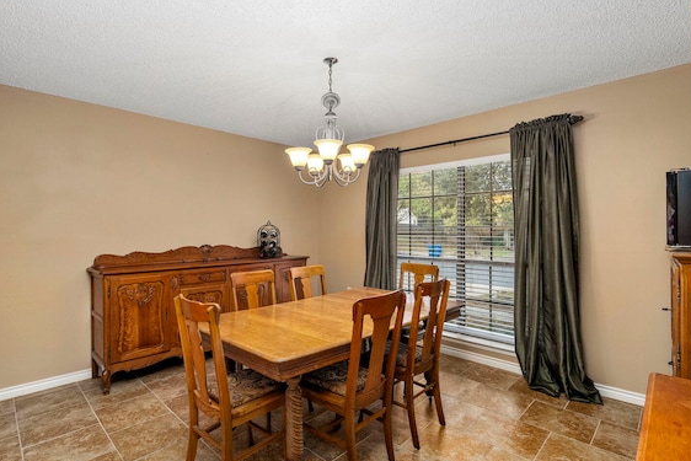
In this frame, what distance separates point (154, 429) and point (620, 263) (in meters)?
3.71

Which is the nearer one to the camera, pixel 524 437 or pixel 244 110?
pixel 524 437

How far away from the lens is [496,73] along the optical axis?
9.23 ft

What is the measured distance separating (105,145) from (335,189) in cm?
275

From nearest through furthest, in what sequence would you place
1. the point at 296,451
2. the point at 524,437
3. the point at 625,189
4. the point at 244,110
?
1. the point at 296,451
2. the point at 524,437
3. the point at 625,189
4. the point at 244,110

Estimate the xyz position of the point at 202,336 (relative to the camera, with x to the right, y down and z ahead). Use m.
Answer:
(-0.89, 0.65, 2.21)

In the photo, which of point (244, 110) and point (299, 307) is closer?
point (299, 307)

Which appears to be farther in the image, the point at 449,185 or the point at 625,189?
the point at 449,185

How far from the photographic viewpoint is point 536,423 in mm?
2618

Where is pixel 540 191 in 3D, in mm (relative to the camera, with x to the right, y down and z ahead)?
(1691, -342, 3250)

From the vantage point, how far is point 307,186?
17.1ft

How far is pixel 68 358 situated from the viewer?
3151mm

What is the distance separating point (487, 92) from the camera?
320cm

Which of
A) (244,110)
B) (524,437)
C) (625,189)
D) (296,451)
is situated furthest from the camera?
(244,110)

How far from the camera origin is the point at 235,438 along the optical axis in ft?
7.77

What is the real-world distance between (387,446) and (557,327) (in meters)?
1.86

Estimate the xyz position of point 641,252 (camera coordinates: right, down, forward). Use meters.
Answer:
(2.27, 0.17, 2.91)

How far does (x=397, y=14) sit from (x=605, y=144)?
7.03 feet

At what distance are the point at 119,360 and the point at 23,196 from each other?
1.60 m

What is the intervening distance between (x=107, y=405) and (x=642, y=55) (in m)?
4.66

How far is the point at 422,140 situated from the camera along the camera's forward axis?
4.17 m

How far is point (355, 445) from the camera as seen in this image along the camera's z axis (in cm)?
212

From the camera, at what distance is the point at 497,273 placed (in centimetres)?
378
